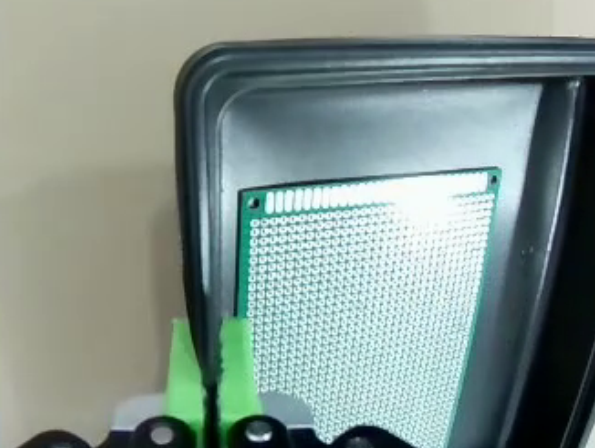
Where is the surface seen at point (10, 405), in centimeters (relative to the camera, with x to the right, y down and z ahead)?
(-8.8, 5.9, 18.8)

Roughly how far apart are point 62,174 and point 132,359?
0.205 ft

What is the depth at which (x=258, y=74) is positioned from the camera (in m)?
0.112

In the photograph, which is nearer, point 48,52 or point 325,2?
point 48,52

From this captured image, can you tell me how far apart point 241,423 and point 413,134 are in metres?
0.078

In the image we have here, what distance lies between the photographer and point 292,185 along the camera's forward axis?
147 millimetres

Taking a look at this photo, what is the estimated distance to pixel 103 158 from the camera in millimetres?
177

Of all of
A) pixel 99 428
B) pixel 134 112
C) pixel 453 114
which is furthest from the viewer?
pixel 99 428

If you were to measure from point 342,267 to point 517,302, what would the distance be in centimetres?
5.9

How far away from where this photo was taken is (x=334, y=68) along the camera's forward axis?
11.7 cm

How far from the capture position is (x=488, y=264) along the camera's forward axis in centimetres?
17.3

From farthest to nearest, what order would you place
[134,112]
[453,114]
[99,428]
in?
[99,428]
[134,112]
[453,114]

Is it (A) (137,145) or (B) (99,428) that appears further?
(B) (99,428)

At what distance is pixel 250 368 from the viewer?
0.126m

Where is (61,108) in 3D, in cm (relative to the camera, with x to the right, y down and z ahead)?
(-6.4, -3.1, 16.9)

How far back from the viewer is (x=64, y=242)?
18.0 centimetres

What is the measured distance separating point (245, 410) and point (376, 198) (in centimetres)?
6.2

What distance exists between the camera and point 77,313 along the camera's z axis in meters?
0.187

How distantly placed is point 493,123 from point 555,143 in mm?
23

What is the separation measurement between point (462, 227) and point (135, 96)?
0.095m

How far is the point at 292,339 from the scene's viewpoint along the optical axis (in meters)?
0.163

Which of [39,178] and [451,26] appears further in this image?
[451,26]

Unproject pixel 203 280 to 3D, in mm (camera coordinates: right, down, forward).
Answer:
(-17, 11, 121)
